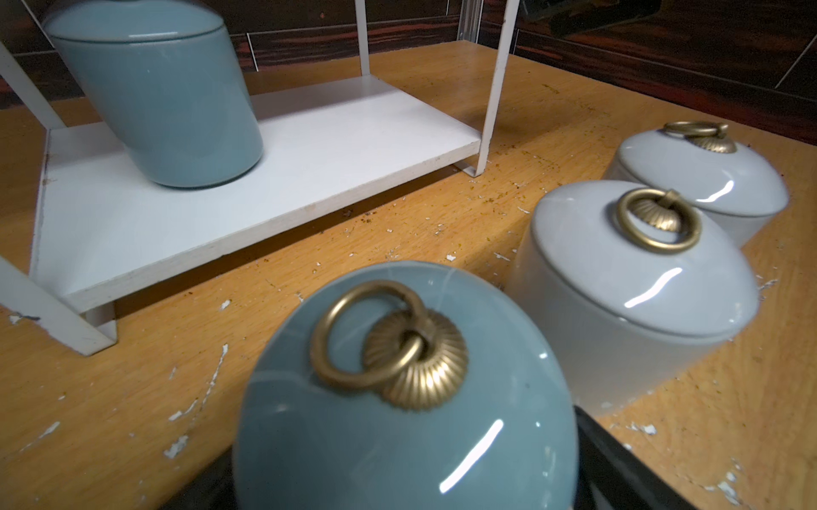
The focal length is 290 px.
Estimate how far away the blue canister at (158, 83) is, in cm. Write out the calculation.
Actual span ≈ 7.4 cm
Edges: (103, 118), (229, 39)
Span in the image = √((229 − 103)² + (118 − 39)²) = 149 px
Depth = focal length × actual span / span in the image = 290 × 7.4 / 149 = 14.4 cm
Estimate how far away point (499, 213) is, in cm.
24.0
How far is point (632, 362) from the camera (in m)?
0.10
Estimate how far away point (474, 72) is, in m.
0.50
